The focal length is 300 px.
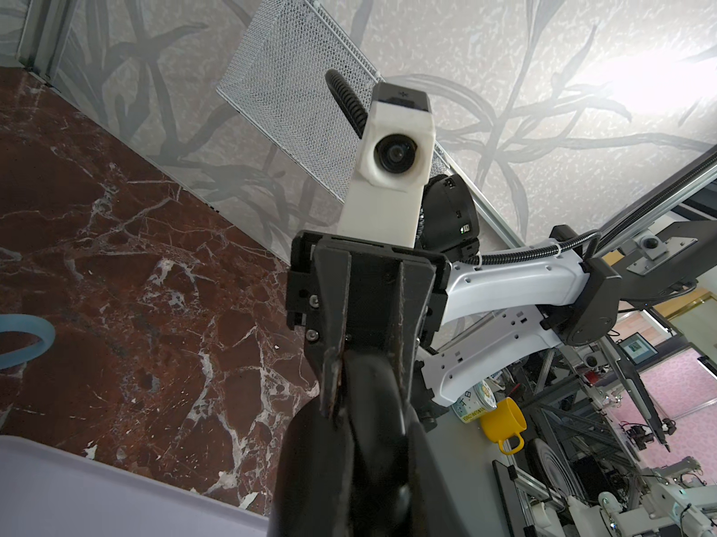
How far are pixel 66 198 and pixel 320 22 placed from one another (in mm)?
429

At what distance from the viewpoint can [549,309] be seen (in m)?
0.37

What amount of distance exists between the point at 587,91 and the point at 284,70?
1.841 ft

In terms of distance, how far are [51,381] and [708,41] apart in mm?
1037

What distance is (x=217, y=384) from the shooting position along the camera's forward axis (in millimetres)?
410

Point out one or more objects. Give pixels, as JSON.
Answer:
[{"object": "black mug", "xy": [309, 475]}]

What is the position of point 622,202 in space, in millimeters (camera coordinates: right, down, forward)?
(598, -139, 632)

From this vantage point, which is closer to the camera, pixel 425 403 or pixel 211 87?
pixel 425 403

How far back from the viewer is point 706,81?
1.666ft

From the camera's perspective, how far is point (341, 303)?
0.472 ft

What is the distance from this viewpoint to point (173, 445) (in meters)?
0.34

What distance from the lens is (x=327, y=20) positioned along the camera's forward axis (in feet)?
1.56

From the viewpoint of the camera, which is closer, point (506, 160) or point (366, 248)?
point (366, 248)

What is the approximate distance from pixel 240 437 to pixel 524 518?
0.68 m

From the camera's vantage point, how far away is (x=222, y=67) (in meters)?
0.56

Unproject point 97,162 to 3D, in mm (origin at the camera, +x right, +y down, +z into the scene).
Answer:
(-396, -152, 495)

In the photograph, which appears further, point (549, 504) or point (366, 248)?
point (549, 504)

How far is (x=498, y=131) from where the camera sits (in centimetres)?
57.9
